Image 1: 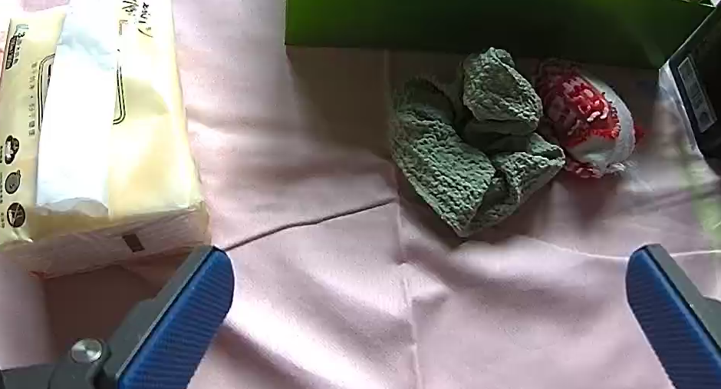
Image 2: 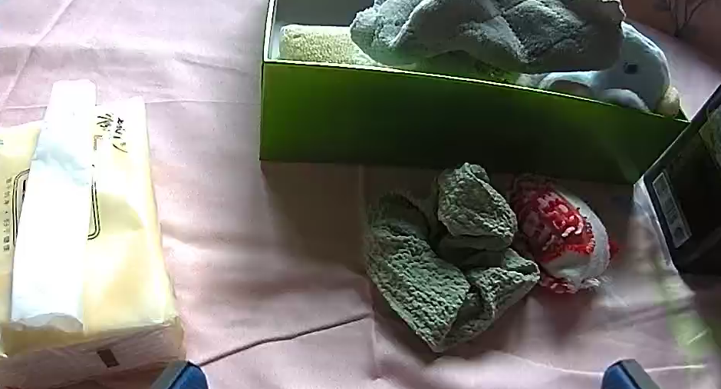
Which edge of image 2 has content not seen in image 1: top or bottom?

Top.

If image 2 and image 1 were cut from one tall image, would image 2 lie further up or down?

Up.

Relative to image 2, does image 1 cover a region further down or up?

Down.

